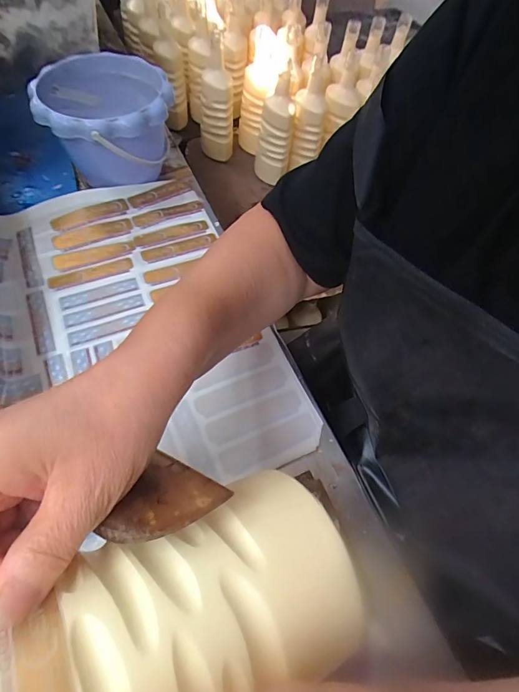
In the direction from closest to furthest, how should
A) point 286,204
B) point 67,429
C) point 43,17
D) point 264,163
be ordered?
point 67,429 → point 286,204 → point 43,17 → point 264,163

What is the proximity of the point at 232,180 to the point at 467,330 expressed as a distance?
2.925 feet

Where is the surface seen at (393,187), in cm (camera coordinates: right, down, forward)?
(8.2, -9.7, 24.4)

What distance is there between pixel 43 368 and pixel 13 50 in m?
0.503

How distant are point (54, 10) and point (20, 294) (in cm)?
42.2

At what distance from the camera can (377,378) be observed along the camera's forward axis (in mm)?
282

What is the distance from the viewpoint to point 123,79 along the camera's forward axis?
0.491 metres

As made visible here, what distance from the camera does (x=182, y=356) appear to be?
0.673 feet

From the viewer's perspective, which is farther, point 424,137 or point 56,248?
point 56,248

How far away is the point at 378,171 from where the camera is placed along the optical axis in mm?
247

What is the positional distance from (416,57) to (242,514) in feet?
0.941

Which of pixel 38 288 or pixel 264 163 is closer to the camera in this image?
pixel 38 288

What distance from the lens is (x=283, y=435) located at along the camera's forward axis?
37.0cm

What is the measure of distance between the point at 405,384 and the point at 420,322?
1.89 inches

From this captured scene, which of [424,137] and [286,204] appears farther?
[286,204]

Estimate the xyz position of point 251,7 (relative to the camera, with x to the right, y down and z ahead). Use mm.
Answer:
(-24, -1038, 1217)

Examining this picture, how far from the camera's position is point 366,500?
1.145 ft

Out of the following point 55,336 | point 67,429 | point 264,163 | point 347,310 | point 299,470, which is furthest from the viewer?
point 264,163

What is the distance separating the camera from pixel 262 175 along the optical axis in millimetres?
1007

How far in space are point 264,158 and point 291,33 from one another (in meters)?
0.255

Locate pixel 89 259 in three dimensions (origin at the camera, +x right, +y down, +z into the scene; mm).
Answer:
(-199, -101, 465)

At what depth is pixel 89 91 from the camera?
1.617ft

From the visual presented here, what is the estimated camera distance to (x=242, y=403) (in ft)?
1.256
